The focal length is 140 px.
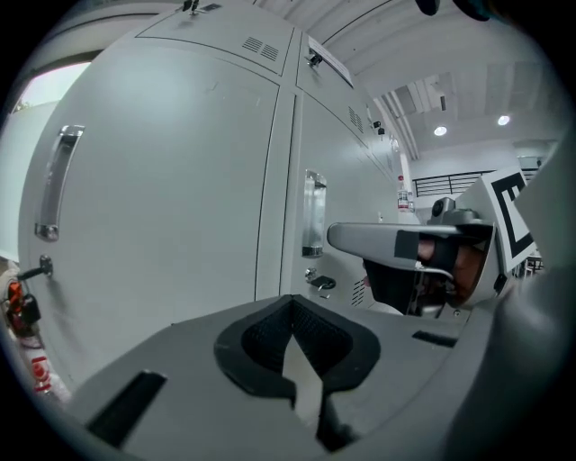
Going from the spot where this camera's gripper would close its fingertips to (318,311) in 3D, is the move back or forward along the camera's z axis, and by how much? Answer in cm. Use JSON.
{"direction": "back", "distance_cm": 3.0}

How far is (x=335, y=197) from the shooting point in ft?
0.692

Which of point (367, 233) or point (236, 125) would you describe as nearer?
point (367, 233)

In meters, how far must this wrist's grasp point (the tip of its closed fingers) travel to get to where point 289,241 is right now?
0.062

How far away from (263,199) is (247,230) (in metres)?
0.036

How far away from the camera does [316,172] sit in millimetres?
186

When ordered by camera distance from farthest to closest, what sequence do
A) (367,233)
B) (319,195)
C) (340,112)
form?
1. (340,112)
2. (319,195)
3. (367,233)

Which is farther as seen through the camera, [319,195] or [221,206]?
[319,195]

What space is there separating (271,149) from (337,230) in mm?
117

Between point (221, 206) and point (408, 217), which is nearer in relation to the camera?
point (221, 206)

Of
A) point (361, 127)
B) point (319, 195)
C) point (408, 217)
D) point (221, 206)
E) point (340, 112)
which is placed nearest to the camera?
point (221, 206)

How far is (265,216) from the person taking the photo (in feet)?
0.463

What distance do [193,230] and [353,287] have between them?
0.934 feet

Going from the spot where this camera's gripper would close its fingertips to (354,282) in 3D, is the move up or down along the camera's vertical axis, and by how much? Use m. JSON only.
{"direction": "down", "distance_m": 0.054}

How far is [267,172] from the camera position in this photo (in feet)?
0.467

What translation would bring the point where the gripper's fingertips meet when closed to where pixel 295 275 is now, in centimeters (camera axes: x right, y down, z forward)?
(0.0, 0.3, 5.0)

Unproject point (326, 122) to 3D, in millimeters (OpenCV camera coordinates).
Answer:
(69, -197, 208)

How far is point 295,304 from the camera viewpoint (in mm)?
96

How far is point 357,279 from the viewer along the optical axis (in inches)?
10.25

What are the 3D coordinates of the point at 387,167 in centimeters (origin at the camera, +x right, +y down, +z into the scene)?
(38.2, -23.9, 43.3)

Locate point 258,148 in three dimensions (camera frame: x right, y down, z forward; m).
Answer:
(-0.033, -0.090, 0.136)

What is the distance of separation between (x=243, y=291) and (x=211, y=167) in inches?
4.87

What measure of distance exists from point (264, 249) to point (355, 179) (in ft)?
0.771

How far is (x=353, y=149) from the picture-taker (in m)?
0.260

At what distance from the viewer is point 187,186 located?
0.321ft

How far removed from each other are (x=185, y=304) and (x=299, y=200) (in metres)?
0.163

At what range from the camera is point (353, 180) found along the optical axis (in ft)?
0.822
